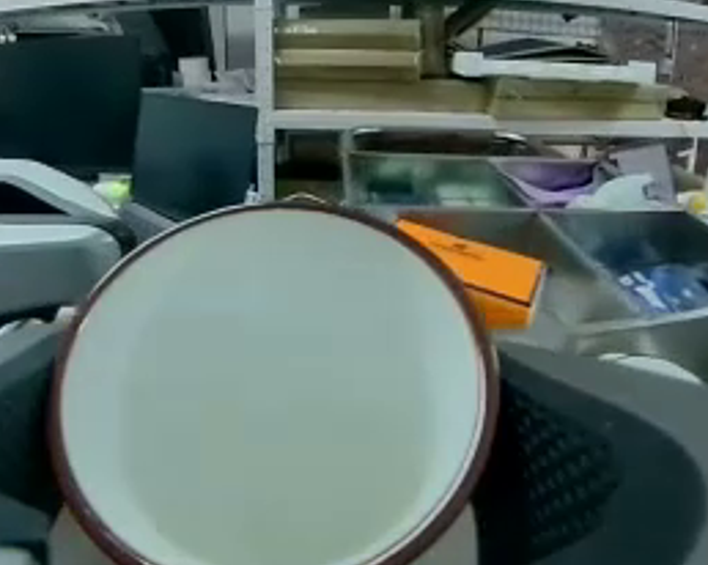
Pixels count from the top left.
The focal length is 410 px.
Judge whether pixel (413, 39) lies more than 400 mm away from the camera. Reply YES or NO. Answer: YES
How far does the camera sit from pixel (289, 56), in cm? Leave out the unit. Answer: 107
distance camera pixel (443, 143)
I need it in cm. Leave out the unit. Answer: 92
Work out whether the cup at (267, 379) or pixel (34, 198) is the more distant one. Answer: pixel (34, 198)
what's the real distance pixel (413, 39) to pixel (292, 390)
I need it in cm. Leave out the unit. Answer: 123
